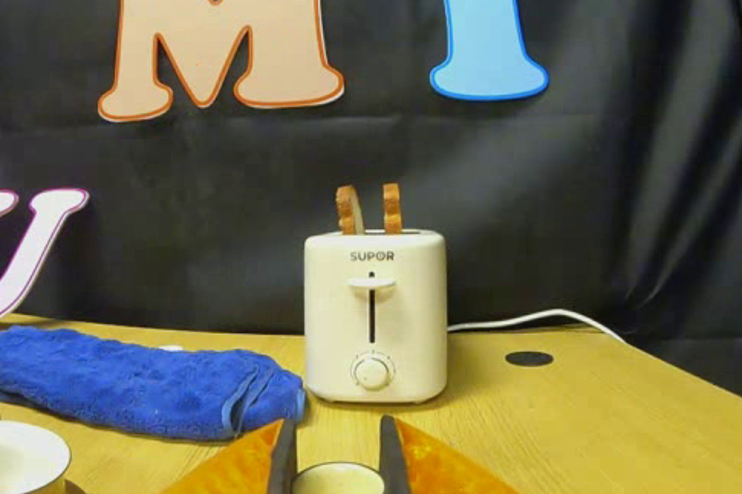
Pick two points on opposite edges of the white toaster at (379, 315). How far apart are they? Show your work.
Actual size ≈ 12.7 cm
Edge pixels: (305, 315), (445, 315)
Apparent size = 445 − 305 = 140 px
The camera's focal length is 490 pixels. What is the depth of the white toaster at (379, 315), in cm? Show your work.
Distance = focal length × actual size ÷ apparent size = 490 × 12.7 ÷ 140 = 44.5 cm
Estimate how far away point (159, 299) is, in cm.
75.1
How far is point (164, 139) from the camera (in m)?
0.710
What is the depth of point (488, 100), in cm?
64.2
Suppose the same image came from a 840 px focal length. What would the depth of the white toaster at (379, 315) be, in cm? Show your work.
Distance = focal length × actual size ÷ apparent size = 840 × 12.7 ÷ 140 = 76.2 cm
